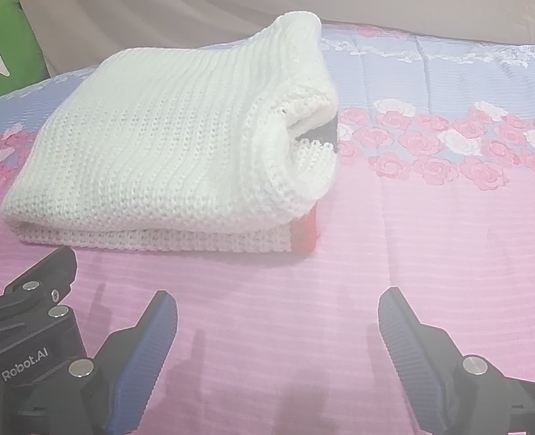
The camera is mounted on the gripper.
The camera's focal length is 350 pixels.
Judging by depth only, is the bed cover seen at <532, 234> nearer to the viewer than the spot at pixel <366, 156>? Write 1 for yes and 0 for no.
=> 1
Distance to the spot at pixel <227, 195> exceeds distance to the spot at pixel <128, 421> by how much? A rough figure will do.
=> Around 9 centimetres
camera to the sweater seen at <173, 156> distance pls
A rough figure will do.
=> Around 18 centimetres
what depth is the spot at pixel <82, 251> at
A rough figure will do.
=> Around 20 centimetres
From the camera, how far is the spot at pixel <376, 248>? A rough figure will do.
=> Around 18 centimetres
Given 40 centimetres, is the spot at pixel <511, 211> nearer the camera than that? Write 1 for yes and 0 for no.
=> 1
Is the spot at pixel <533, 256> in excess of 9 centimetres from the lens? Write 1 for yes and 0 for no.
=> 1
